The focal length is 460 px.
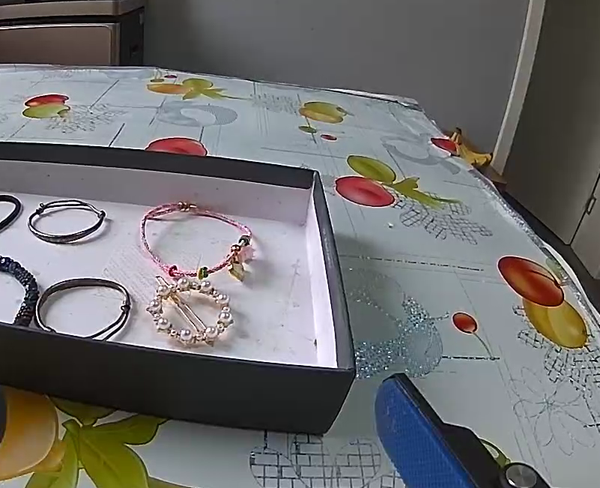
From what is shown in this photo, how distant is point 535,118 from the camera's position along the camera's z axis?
185.6cm

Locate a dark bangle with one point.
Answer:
(83, 306)

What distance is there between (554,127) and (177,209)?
6.964 feet

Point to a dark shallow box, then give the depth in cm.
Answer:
[72,374], 15.5 cm

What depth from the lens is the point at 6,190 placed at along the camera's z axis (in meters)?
0.284

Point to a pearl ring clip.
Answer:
(192,318)

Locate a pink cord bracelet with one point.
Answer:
[195, 240]

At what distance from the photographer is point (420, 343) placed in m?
0.242

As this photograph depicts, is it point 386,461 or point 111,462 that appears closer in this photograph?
point 111,462

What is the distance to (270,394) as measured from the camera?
6.40 inches

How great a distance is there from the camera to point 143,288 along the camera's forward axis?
0.757 ft

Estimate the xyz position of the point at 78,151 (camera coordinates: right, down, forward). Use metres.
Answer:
(-0.145, -0.064, 0.277)

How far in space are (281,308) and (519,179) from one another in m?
2.143

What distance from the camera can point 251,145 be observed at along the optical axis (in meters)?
0.428

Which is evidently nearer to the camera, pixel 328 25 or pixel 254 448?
pixel 254 448

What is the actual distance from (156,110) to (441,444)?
0.471 m

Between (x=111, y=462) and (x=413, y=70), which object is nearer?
(x=111, y=462)

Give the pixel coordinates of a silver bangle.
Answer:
(68, 221)

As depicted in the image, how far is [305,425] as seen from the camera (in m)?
0.175

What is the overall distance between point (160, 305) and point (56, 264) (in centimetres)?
7.3

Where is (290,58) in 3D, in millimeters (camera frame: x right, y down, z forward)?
(-10, -591, 1404)

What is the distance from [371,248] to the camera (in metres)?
0.312
